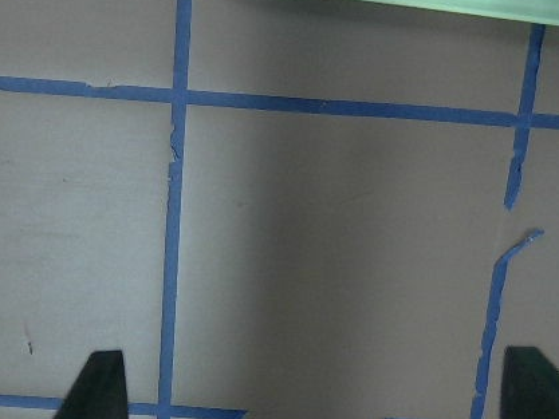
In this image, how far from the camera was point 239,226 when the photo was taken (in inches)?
17.54

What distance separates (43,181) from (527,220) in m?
0.342

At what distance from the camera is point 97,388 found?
12.3 cm

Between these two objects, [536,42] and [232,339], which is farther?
[232,339]

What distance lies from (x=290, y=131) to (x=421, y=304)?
0.523 ft

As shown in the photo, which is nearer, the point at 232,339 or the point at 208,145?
the point at 208,145

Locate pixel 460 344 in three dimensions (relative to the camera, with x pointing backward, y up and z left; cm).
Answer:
(-46.9, -10.1, -13.5)

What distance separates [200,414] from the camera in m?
0.476

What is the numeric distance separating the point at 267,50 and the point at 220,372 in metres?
0.237

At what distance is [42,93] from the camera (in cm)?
42.1

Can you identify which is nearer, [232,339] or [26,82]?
[26,82]

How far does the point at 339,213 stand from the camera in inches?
17.55

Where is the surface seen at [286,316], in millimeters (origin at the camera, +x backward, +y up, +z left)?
(-461, -79, -5)

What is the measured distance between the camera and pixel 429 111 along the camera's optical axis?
17.00 inches

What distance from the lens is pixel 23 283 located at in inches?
17.61

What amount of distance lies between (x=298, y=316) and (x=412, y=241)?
0.325ft

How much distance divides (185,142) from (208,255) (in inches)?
3.23

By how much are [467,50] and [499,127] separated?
0.190 ft

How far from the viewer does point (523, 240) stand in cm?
45.3

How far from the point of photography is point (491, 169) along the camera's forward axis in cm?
44.2

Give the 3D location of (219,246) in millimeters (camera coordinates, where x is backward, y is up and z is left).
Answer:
(-448, -27, 43)
